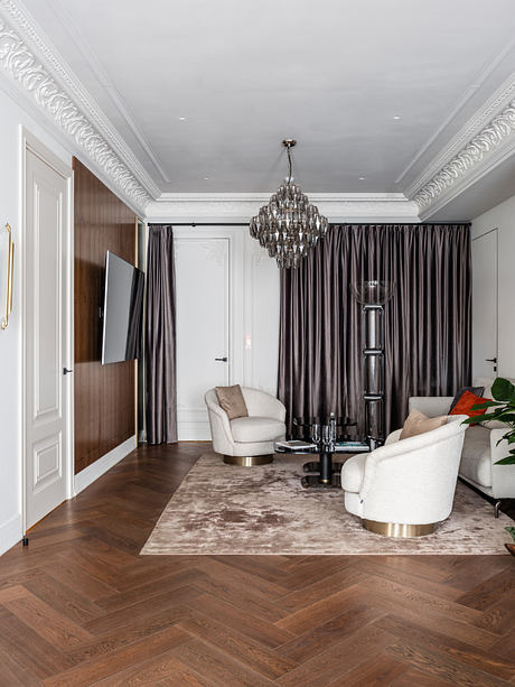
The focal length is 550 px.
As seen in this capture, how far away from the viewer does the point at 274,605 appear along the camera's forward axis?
8.21 feet

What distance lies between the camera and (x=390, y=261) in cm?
667

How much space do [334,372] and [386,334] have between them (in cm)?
79

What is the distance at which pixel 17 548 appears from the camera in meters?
3.18

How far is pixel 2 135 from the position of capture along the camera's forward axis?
122 inches

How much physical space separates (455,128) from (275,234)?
169cm

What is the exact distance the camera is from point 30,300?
137 inches

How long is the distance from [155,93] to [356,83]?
55.0 inches

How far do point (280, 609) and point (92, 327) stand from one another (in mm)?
2983

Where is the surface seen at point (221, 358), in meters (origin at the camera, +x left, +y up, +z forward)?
(0.45, -0.18, 6.79)

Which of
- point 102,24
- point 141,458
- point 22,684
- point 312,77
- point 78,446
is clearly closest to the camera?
point 22,684

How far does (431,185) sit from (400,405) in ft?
8.32

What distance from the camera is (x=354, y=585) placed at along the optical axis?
2.73 m

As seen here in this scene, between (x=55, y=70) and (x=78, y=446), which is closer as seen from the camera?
(x=55, y=70)

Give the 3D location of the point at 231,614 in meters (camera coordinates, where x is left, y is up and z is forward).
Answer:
(0.12, -1.19, 2.42)

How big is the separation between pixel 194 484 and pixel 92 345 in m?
1.46

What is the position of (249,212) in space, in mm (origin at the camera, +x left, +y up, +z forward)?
(101, 1572, 6594)

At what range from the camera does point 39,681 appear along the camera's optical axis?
195 cm

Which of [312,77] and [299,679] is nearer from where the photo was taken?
[299,679]

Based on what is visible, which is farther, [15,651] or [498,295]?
[498,295]

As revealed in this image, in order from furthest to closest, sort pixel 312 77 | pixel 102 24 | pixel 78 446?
1. pixel 78 446
2. pixel 312 77
3. pixel 102 24

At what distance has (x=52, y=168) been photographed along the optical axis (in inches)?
150

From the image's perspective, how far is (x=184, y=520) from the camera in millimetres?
3689
